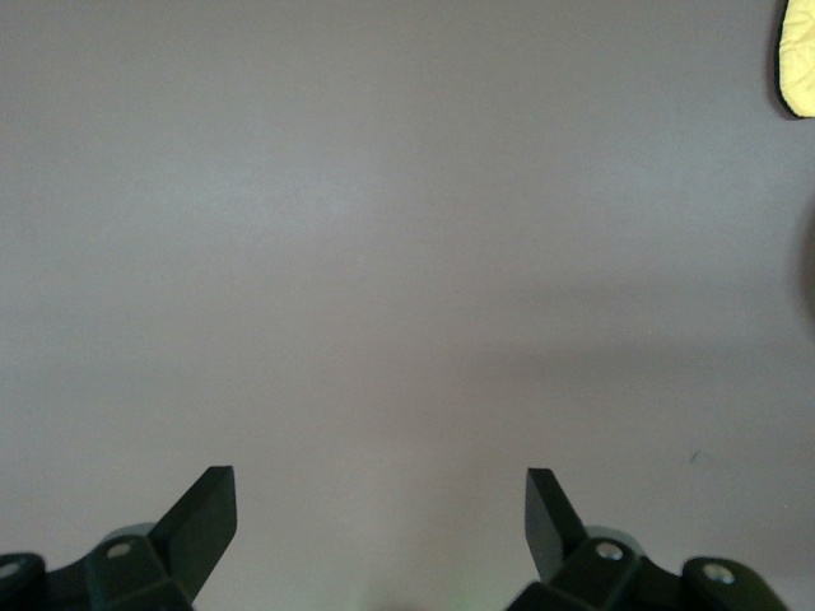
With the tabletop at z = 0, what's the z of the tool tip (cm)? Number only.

46

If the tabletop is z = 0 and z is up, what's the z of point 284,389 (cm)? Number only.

0

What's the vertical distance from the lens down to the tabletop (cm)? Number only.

61

